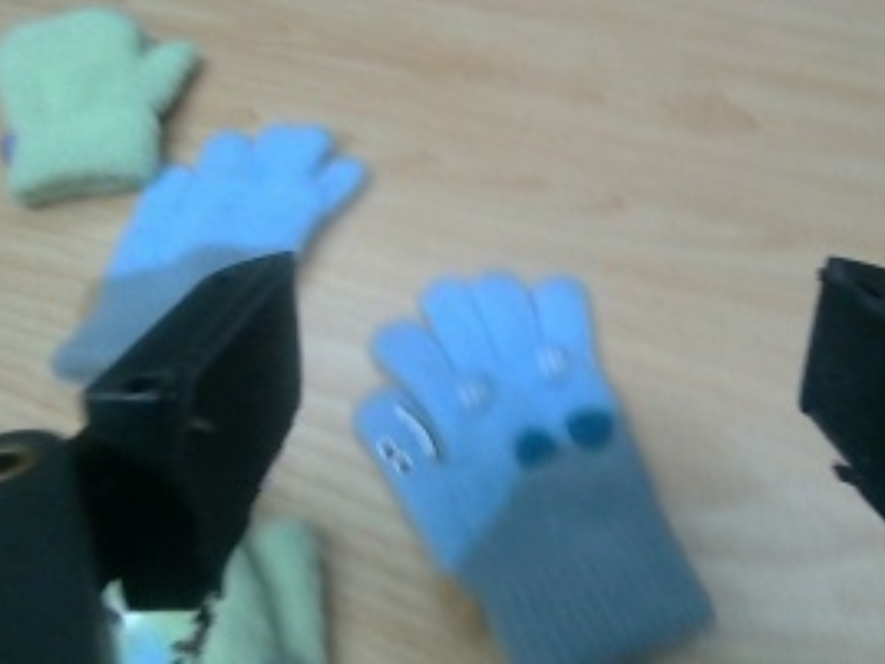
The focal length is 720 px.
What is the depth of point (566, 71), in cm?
33.7
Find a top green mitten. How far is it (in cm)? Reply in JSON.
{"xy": [90, 84], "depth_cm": 31.0}
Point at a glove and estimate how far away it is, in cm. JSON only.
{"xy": [500, 441], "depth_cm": 21.8}
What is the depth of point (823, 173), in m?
0.29
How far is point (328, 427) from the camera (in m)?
0.23
